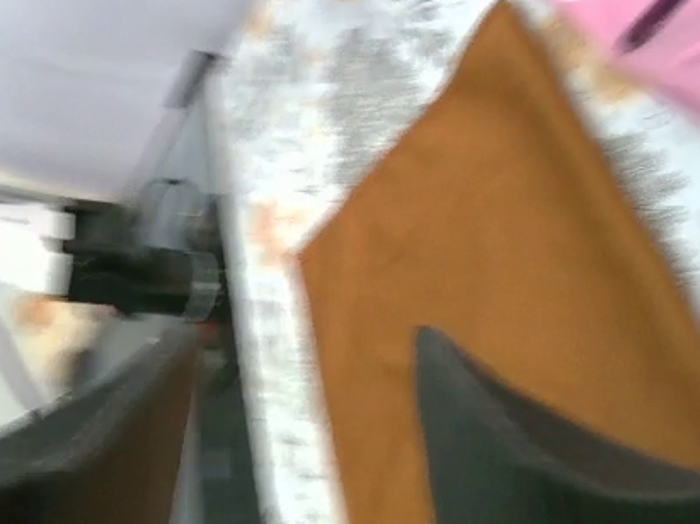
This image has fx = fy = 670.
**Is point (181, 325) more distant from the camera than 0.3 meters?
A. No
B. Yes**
B

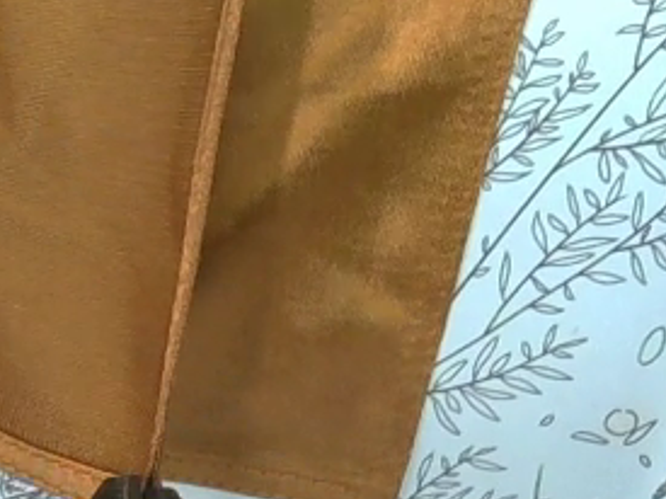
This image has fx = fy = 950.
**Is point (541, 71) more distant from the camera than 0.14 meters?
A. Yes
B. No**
A

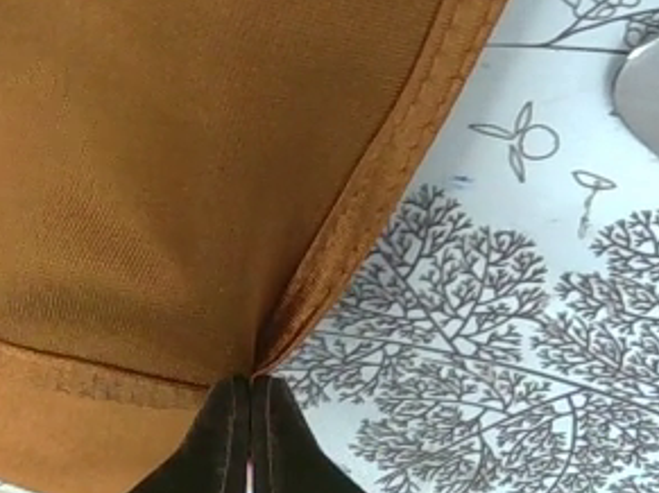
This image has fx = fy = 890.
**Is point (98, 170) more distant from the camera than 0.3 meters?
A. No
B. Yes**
A

